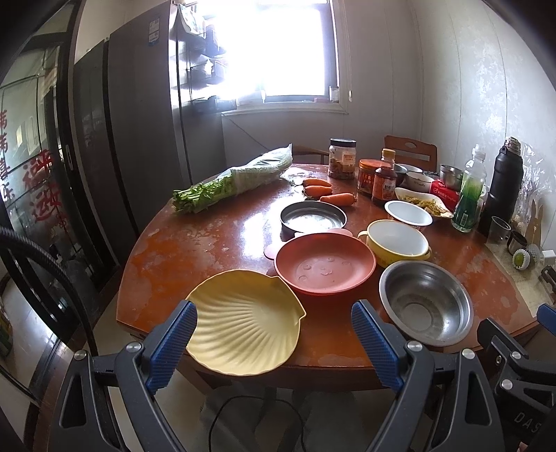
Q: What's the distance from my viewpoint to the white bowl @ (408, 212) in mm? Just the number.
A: 411
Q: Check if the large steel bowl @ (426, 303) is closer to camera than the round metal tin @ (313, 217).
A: yes
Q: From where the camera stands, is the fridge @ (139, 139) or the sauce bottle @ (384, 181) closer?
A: sauce bottle
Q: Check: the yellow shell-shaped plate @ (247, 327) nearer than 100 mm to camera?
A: no
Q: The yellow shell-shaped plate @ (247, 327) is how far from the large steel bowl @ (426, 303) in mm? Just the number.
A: 256
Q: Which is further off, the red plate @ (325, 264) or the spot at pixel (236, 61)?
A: spot at pixel (236, 61)
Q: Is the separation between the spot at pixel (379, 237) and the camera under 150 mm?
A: no
